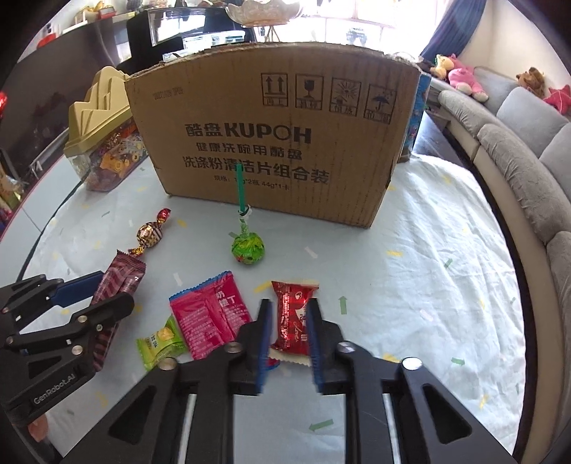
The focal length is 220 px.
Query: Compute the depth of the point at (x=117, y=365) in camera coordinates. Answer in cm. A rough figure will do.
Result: 12
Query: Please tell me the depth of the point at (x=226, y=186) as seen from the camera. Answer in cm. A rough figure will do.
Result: 20
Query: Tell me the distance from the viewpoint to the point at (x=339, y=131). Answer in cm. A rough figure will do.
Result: 13
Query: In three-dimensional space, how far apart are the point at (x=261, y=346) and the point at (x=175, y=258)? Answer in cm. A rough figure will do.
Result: 14
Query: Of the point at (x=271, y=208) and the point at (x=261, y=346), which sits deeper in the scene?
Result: point at (x=271, y=208)
